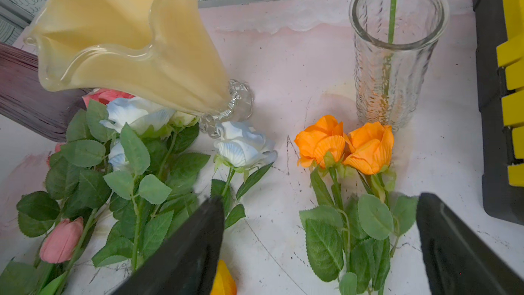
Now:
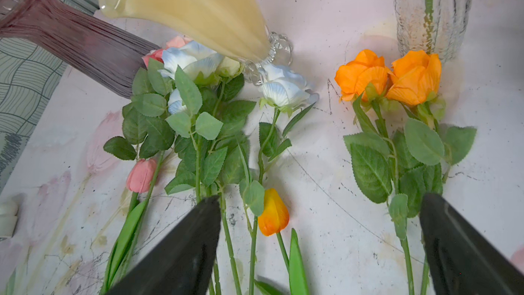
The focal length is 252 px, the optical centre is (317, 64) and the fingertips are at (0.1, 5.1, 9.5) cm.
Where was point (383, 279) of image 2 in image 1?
out of view
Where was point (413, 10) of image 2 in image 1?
[371, 93]
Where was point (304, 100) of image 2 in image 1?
[262, 159]
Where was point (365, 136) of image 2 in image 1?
[321, 209]
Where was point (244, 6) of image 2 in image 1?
[207, 66]
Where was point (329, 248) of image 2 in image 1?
out of view
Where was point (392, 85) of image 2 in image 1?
[349, 155]
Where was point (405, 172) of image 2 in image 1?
[356, 244]
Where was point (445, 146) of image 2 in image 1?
[394, 220]
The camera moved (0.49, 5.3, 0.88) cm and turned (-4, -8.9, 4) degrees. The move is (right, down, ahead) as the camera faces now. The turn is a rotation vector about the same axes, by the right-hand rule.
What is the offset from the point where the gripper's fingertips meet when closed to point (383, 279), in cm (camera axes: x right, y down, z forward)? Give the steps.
Match in image 1: out of view, so can't triangulate
Depth by eye ~ 25.3 cm
Right of the camera ~ 6.7 cm
Down from the camera ~ 20.1 cm
From the fingertips = (right, down, depth) - fingertips = (6.7, 20.1, 25.3) - (0.1, 5.1, 9.5) = (6.6, 15.0, 15.8) cm
Between the fingers? no
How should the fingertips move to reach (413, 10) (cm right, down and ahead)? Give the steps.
Match in image 1: (371, 93)
Lens distortion: small, but non-square pixels can throw off triangulation
Depth by eye ~ 24.5 cm
Right of the camera ~ 9.3 cm
Down from the camera ~ -4.9 cm
From the fingertips = (right, down, depth) - fingertips = (9.3, -4.9, 24.5) - (0.1, 5.1, 9.5) = (9.2, -10.0, 15.0) cm
Between the fingers? no
